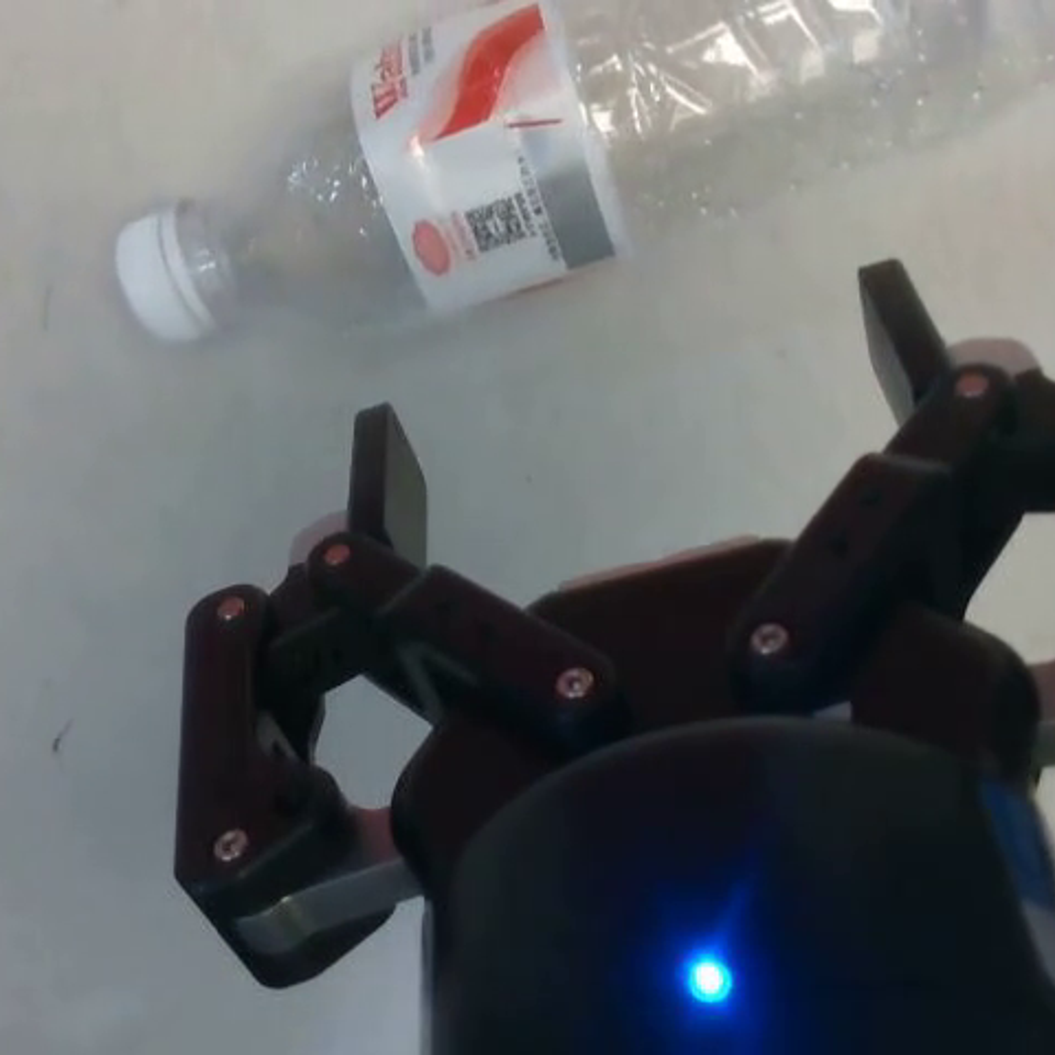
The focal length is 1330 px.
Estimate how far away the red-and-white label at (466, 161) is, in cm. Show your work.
Actual size: about 4.7 cm
Edges: (380, 193), (585, 118)
Apparent size = sqrt((585 - 380)^2 + (193 - 118)^2) = 218 px
Depth = focal length * actual size / apparent size = 1330 * 4.7 / 218 = 28.7 cm
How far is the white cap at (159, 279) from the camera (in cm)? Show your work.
Actual size: about 3.0 cm
Edges: (138, 221), (182, 341)
Apparent size = sqrt((182 - 138)^2 + (341 - 221)^2) = 128 px
Depth = focal length * actual size / apparent size = 1330 * 3.0 / 128 = 31.2 cm
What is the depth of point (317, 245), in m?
0.310
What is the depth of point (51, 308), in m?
0.379
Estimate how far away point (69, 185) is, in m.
0.357
